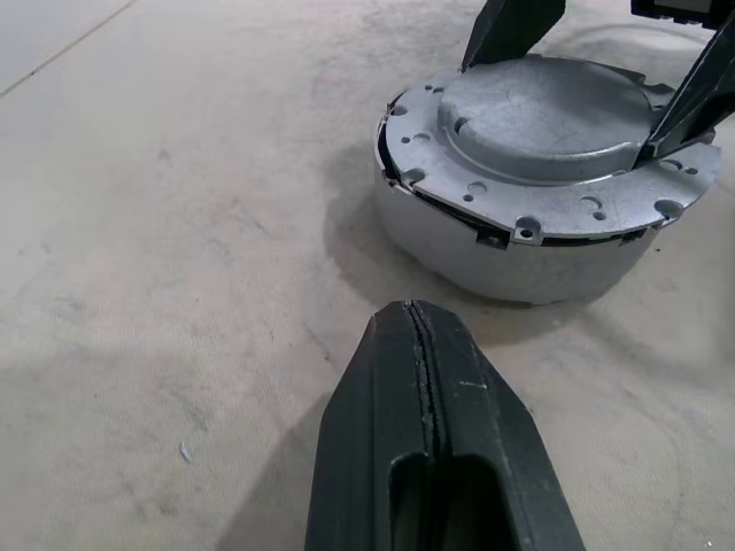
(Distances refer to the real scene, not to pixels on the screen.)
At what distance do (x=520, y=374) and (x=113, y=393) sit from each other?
104mm

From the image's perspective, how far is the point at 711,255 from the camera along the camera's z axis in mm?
133

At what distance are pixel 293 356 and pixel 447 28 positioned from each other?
196 mm

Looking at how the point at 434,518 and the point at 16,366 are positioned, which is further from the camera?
the point at 16,366

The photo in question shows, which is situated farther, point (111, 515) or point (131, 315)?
point (131, 315)

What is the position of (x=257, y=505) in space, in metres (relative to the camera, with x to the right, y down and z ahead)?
(-0.024, 0.049, 0.096)

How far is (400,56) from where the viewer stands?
0.215 m

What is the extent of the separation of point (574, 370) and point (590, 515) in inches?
1.30

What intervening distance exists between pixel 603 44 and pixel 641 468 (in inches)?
7.91

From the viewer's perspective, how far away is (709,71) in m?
0.111

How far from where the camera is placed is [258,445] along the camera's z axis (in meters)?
0.104

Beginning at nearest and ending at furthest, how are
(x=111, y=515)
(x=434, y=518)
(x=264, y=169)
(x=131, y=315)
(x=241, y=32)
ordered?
(x=434, y=518)
(x=111, y=515)
(x=131, y=315)
(x=264, y=169)
(x=241, y=32)

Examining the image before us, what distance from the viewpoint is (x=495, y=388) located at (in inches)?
2.68

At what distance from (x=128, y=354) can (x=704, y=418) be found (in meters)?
0.145

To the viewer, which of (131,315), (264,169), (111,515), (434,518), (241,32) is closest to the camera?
(434,518)

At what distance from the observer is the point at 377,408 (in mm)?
62

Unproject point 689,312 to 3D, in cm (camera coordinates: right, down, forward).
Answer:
(8.7, 1.0, 12.0)

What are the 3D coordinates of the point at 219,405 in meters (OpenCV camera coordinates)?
(-0.037, 0.032, 0.112)

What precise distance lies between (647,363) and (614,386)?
12mm

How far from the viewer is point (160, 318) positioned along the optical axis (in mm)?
129

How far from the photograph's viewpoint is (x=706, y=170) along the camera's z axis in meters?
0.111

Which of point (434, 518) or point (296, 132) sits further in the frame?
point (296, 132)

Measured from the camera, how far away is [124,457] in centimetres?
10.5
